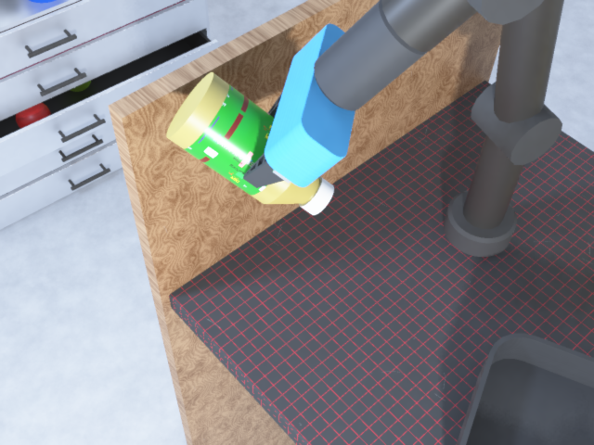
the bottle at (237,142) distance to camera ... 566 mm
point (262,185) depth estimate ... 575 mm
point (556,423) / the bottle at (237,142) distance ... 443 mm
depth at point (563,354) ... 758 mm
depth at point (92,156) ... 1959 mm
